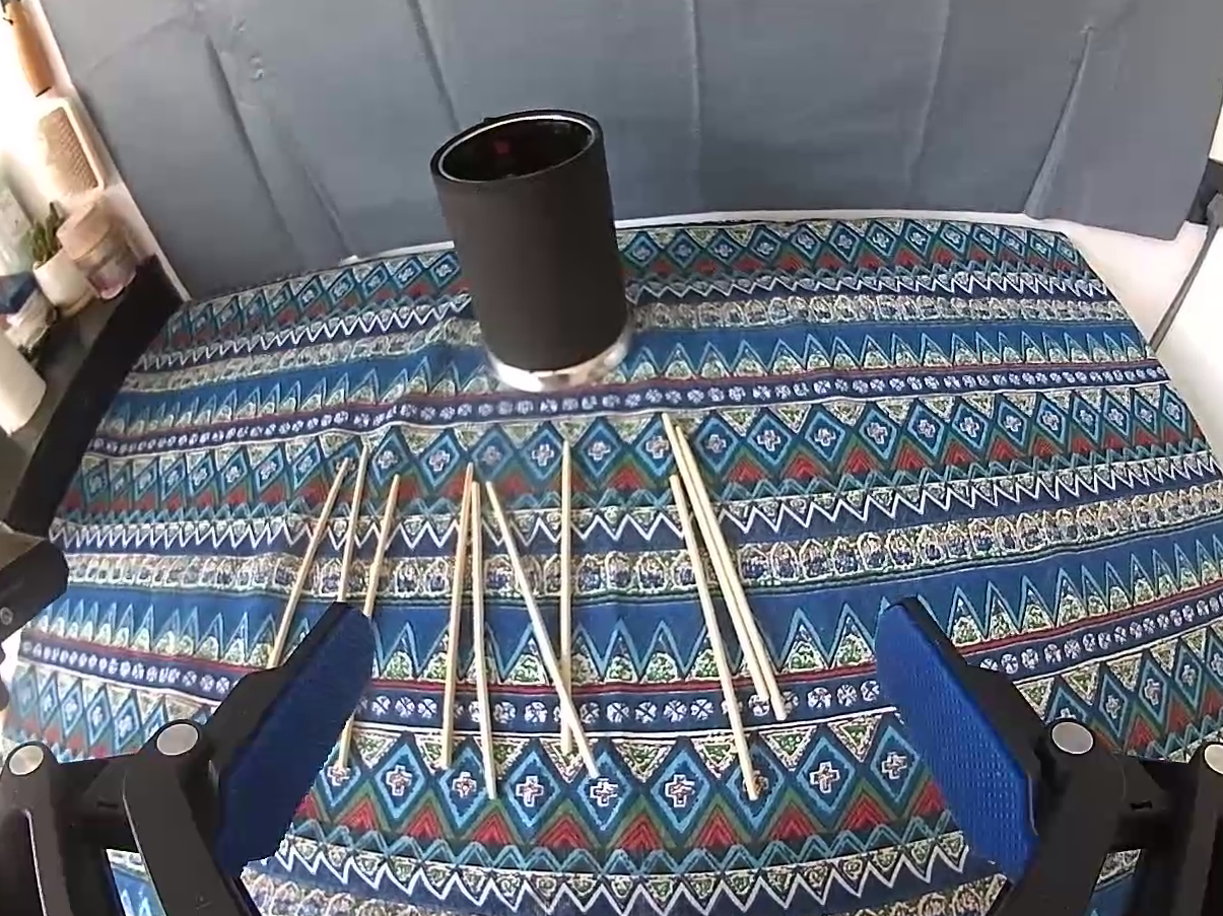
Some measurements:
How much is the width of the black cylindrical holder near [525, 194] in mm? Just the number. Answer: 101
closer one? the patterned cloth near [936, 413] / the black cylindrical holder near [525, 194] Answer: black cylindrical holder
